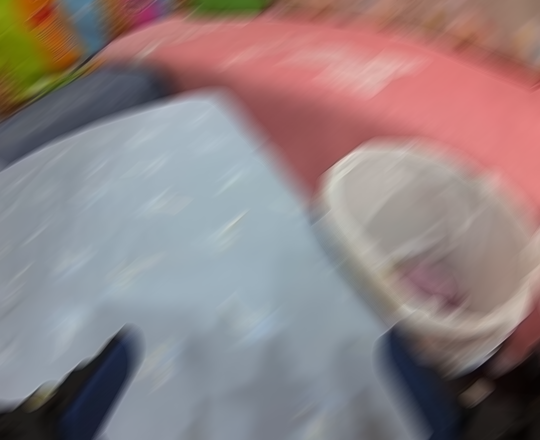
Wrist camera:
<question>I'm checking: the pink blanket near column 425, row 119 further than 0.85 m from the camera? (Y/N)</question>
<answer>N</answer>
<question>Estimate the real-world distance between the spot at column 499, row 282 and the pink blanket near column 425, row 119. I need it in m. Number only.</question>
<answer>0.235</answer>
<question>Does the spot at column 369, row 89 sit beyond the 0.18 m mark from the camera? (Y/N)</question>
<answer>Y</answer>
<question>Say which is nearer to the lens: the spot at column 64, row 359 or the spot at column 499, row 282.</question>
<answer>spot at column 64, row 359</answer>
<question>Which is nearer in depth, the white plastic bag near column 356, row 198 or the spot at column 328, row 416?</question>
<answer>spot at column 328, row 416</answer>
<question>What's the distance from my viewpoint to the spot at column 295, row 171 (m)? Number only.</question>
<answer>0.541</answer>
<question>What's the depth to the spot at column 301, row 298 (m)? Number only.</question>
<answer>0.231</answer>
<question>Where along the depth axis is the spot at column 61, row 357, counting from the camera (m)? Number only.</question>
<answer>0.189</answer>
